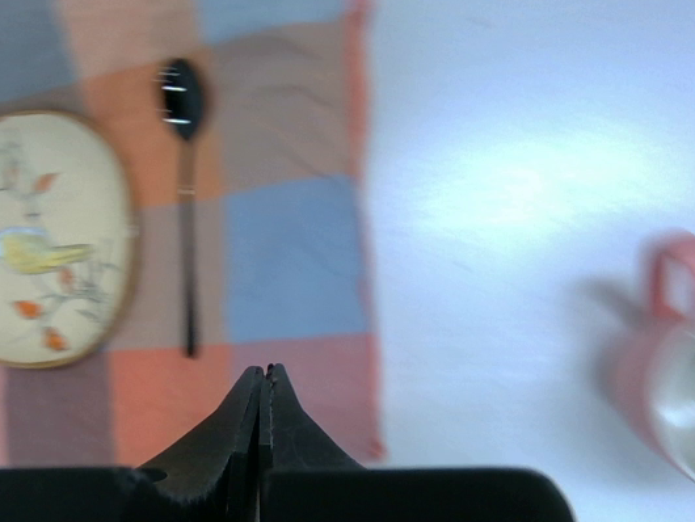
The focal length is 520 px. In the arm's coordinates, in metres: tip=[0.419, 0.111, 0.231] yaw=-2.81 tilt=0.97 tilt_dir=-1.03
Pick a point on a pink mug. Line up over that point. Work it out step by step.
Pink mug: pixel (656, 381)
Spot straight below the gripper: (360, 357)
Gap right in the image ~ 0.150 m
Gap up in the image ~ -0.013 m
Image right, in the arm's axes = (cos(yaw), sin(yaw)) = (cos(-2.81), sin(-2.81)) = (-0.946, -0.326)
Image up, in the arm's axes = (-sin(yaw), cos(yaw)) = (0.326, -0.946)
Move = gap right * image right + gap up * image up = 0.150 * (-0.946, -0.326) + (-0.013) * (0.326, -0.946) = (-0.146, -0.037) m
New position = tip + move = (0.419, 0.111) + (-0.146, -0.037) = (0.273, 0.074) m
Distance to move = sqrt((-0.146)**2 + (-0.037)**2) = 0.151 m
Lined up before moving (within 0.02 m)? 0.151 >= 0.02, so no
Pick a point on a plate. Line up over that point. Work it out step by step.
Plate: pixel (33, 232)
Spot straight below the gripper: (360, 357)
Gap right in the image ~ -0.253 m
Gap up in the image ~ 0.095 m
Image right, in the arm's axes = (cos(yaw), sin(yaw)) = (cos(-2.81), sin(-2.81)) = (-0.946, -0.326)
Image up, in the arm's axes = (-sin(yaw), cos(yaw)) = (0.326, -0.946)
Move = gap right * image right + gap up * image up = -0.253 * (-0.946, -0.326) + 0.095 * (0.326, -0.946) = (0.270, -0.007) m
New position = tip + move = (0.419, 0.111) + (0.270, -0.007) = (0.689, 0.104) m
Distance to move = sqrt(0.270**2 + (-0.007)**2) = 0.270 m
Lined up before moving (within 0.02 m)? 0.270 >= 0.02, so no
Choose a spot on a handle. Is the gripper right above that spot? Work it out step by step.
Handle: pixel (668, 253)
Spot straight below the gripper: (360, 357)
Gap right in the image ~ 0.170 m
Gap up in the image ~ 0.056 m
Image right, in the arm's axes = (cos(yaw), sin(yaw)) = (cos(-2.81), sin(-2.81)) = (-0.946, -0.326)
Image up, in the arm's axes = (-sin(yaw), cos(yaw)) = (0.326, -0.946)
Move = gap right * image right + gap up * image up = 0.170 * (-0.946, -0.326) + 0.056 * (0.326, -0.946) = (-0.143, -0.108) m
New position = tip + move = (0.419, 0.111) + (-0.143, -0.108) = (0.276, 0.003) m
Distance to move = sqrt((-0.143)**2 + (-0.108)**2) = 0.179 m
Lined up (within 0.02 m)? 0.179 >= 0.02, so no
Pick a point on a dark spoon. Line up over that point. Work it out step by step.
Dark spoon: pixel (181, 85)
Spot straight below the gripper: (360, 357)
Gap right in the image ~ -0.116 m
Gap up in the image ~ 0.184 m
Image right, in the arm's axes = (cos(yaw), sin(yaw)) = (cos(-2.81), sin(-2.81)) = (-0.946, -0.326)
Image up, in the arm's axes = (-sin(yaw), cos(yaw)) = (0.326, -0.946)
Move = gap right * image right + gap up * image up = -0.116 * (-0.946, -0.326) + 0.184 * (0.326, -0.946) = (0.170, -0.136) m
New position = tip + move = (0.419, 0.111) + (0.170, -0.136) = (0.589, -0.025) m
Distance to move = sqrt(0.170**2 + (-0.136)**2) = 0.218 m
Lined up before moving (within 0.02 m)? 0.218 >= 0.02, so no
